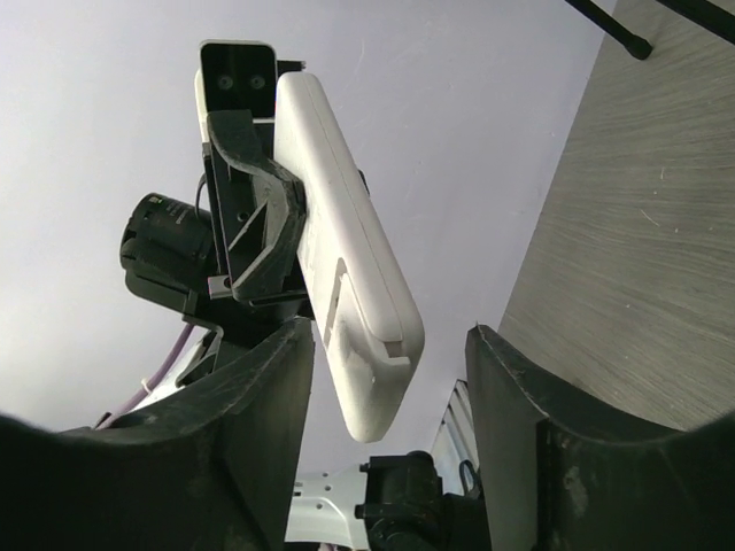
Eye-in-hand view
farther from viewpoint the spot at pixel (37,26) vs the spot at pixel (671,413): The spot at pixel (37,26).
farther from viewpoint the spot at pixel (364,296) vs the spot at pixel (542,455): The spot at pixel (364,296).
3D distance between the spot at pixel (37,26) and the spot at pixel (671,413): 85.3 centimetres.
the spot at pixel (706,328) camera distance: 31.4 centimetres.
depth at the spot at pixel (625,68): 53.8 centimetres.
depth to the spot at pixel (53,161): 71.6 centimetres.
